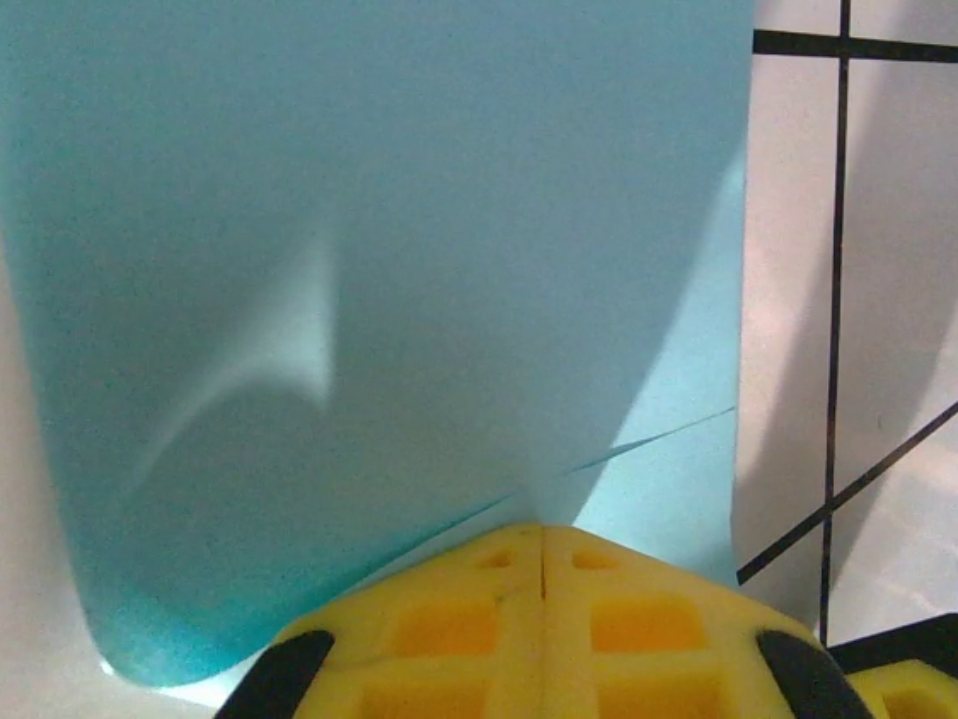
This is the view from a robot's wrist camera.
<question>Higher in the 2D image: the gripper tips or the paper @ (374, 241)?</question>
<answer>The paper @ (374, 241)</answer>
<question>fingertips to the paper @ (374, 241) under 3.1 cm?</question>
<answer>No</answer>
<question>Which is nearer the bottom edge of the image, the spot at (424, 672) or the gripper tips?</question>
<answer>The spot at (424, 672)</answer>
